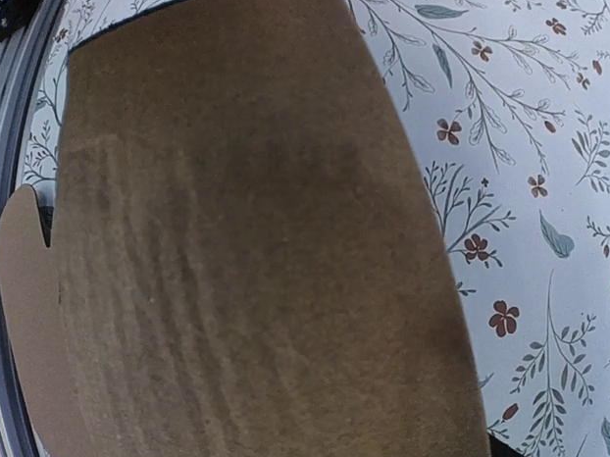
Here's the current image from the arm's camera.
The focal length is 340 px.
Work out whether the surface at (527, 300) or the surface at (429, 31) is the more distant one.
The surface at (429, 31)
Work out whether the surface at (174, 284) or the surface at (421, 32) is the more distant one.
The surface at (421, 32)
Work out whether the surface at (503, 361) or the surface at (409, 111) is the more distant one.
The surface at (409, 111)
